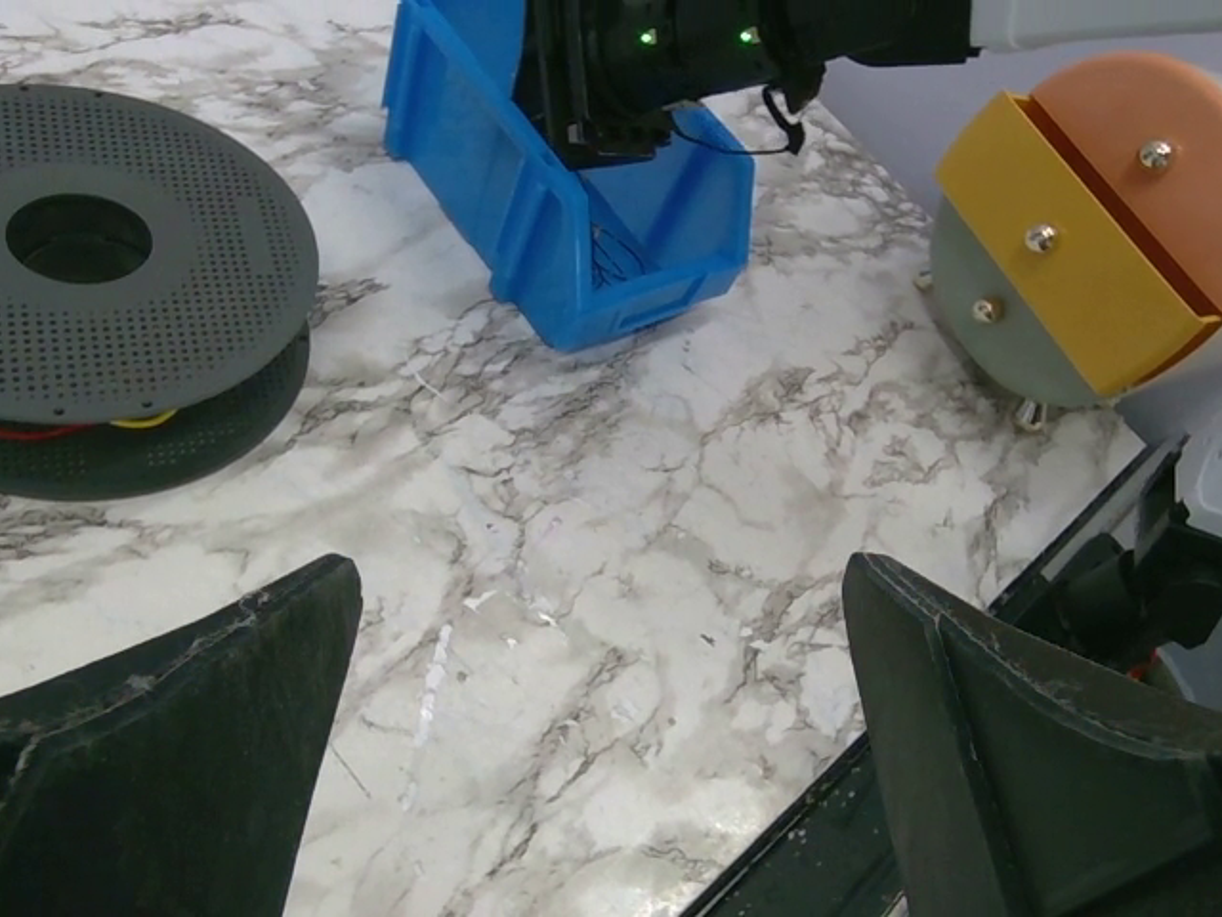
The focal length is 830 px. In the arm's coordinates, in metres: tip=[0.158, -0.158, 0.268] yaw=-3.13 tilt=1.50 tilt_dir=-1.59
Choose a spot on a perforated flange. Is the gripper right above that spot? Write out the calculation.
Perforated flange: at (73, 247)
Spot straight below the gripper: (397, 851)
Offset right in the image ≈ -0.195 m
Offset up in the image ≈ 0.238 m
Image right, in the arm's axes = (cos(yaw), sin(yaw)) = (cos(-3.13), sin(-3.13)) = (-1.000, -0.012)
Image up, in the arm's axes = (-sin(yaw), cos(yaw)) = (0.012, -1.000)
Move = offset right × image right + offset up × image up = -0.195 × (-1.000, -0.012) + 0.238 × (0.012, -1.000) = (0.198, -0.236) m
New position = tip + move = (0.158, -0.158) + (0.198, -0.236) = (0.356, -0.394) m
Distance to move = √(0.198² + (-0.236)²) = 0.308 m
Lined up (within 0.02 m)? 0.308 ≥ 0.02, so no
